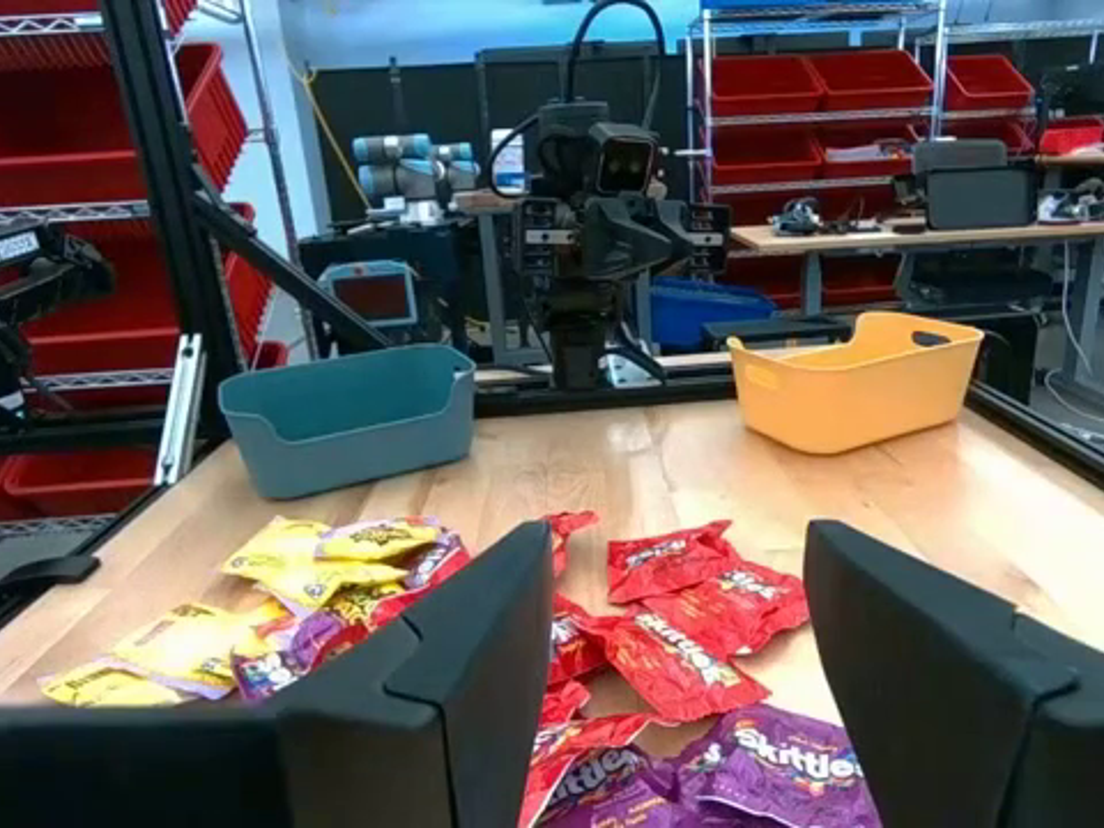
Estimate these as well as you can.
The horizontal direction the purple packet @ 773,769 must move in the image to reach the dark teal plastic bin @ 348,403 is left.
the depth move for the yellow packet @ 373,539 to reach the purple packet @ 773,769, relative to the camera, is closer
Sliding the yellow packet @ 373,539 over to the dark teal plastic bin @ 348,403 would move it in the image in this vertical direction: up.
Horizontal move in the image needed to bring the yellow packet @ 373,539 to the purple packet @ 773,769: right.
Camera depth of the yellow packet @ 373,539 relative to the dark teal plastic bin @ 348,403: closer.
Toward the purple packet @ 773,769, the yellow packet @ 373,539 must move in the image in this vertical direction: down.
